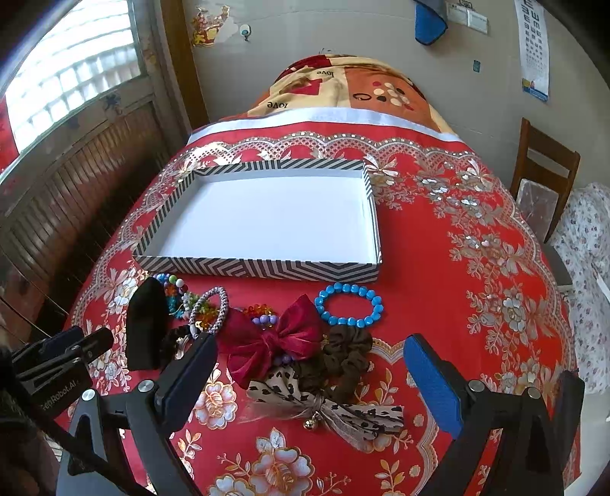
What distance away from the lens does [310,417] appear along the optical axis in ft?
0.565

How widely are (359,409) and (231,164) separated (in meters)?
0.424

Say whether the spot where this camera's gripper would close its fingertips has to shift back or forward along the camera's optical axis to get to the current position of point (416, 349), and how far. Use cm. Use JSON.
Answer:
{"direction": "back", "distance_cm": 3.2}

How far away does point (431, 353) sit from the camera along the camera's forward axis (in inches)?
3.46

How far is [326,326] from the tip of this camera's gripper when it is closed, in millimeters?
102

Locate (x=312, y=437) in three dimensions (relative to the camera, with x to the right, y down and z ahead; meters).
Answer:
(0.005, 0.146, 0.169)

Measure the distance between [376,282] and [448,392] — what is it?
0.199 metres

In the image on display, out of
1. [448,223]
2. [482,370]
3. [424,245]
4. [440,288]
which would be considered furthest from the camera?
[448,223]

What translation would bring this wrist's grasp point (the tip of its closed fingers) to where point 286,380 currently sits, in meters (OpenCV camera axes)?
(-0.019, 0.058, 0.058)

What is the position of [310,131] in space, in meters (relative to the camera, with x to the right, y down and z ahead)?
(0.008, -0.298, 0.442)

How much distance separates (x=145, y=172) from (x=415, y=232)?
0.755m

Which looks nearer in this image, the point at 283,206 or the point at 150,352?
the point at 150,352

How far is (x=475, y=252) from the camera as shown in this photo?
27.4cm

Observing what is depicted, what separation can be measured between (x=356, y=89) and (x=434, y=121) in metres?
0.235

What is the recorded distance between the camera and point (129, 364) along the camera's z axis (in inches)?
7.67

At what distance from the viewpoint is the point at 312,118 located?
1.481 feet

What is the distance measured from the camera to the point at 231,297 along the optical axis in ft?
0.855

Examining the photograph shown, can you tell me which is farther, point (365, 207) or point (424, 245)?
point (365, 207)

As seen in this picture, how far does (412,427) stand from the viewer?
6.43 inches

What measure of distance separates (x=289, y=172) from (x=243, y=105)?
59.8cm

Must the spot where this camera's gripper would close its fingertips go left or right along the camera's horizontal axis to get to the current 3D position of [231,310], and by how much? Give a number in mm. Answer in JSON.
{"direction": "left", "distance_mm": 74}

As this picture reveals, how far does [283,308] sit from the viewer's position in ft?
0.818

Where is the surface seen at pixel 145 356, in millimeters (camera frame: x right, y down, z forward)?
(-174, 92, 198)

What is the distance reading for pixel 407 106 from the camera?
0.465 meters

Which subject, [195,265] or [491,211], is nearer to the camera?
[195,265]

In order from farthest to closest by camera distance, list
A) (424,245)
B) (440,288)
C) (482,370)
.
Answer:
(424,245) → (440,288) → (482,370)

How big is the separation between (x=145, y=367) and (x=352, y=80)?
81.2cm
